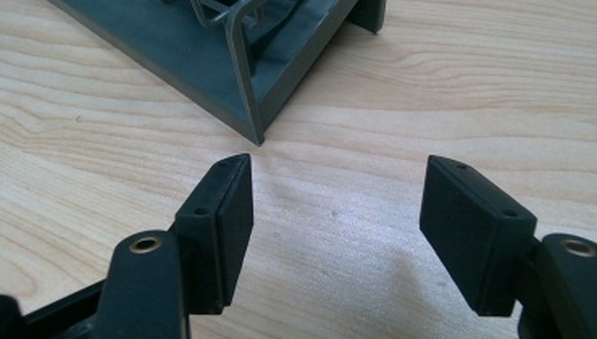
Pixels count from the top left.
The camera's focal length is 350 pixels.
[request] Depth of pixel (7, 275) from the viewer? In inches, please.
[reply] 5.1 in
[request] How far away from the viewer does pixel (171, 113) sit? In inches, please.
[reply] 6.5 in
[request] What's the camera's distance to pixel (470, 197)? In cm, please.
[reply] 7.8 cm
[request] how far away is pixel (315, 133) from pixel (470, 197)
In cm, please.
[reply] 8.4 cm
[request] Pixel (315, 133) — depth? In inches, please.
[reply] 6.0 in
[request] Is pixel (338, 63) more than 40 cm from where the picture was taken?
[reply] no
